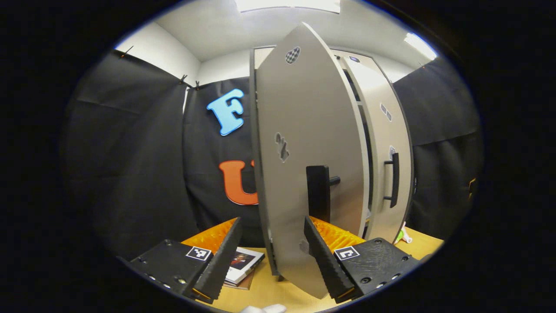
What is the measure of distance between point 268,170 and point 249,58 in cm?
41.3

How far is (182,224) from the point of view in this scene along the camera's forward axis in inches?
22.87

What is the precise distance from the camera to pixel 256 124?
0.319m

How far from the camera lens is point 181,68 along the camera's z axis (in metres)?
0.972

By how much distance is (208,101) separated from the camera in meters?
0.818

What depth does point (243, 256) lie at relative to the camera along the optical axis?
1.583ft

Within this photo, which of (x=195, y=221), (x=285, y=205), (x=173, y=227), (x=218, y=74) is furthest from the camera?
(x=218, y=74)

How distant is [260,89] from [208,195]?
0.755 meters

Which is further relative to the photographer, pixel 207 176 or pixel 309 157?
pixel 207 176

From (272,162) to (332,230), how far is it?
0.198 meters

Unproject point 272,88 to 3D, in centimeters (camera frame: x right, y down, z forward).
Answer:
(-1.0, -16.8, 26.8)

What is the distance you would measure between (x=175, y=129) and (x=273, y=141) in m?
0.752

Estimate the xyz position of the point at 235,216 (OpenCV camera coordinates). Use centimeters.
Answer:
(-26.1, 42.0, 77.2)

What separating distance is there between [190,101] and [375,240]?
1126 millimetres

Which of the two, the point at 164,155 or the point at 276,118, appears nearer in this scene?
the point at 276,118

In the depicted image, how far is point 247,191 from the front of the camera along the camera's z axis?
2.615 ft

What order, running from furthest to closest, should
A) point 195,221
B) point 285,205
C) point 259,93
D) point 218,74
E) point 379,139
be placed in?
point 218,74
point 195,221
point 259,93
point 285,205
point 379,139

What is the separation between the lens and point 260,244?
0.761 metres

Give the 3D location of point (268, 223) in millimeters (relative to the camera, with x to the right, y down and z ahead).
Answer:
(-22, 188, 313)

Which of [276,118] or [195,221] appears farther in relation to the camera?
[195,221]

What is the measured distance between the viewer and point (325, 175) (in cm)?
13.6

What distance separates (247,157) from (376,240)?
0.797 m

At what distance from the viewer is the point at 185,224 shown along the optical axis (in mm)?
603
